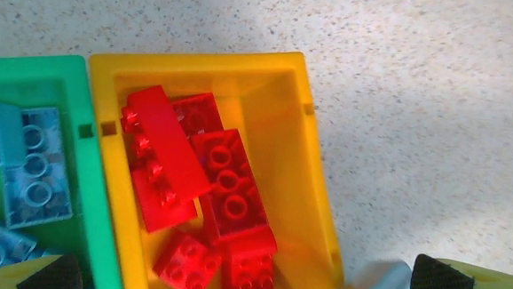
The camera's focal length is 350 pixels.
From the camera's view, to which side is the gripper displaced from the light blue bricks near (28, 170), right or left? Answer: right
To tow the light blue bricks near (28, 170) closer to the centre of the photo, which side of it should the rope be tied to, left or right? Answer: right
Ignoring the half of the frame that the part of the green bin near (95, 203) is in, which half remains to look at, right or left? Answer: right
